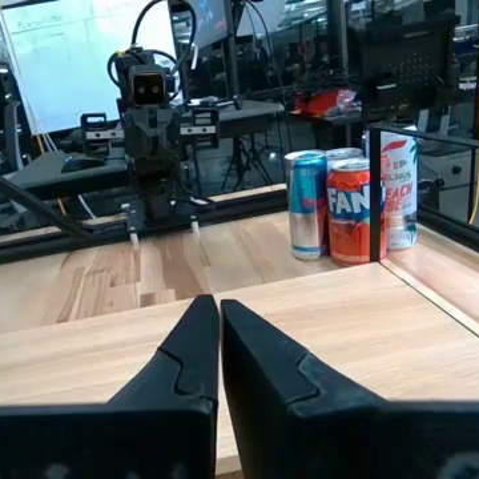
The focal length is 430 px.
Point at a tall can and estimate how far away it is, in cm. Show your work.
Location: (304, 161)
Opposite edges: (305, 152), (312, 259)
Apparent span = √((312 - 305)² + (259 - 152)²) = 107 px
Real span ≈ 14.0 cm
Distance from the camera = focal length · real span / apparent span = 430 · 14.0 / 107 = 56.3 cm
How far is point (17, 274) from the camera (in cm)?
70.3
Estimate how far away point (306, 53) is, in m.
3.261
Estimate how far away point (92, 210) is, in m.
1.175
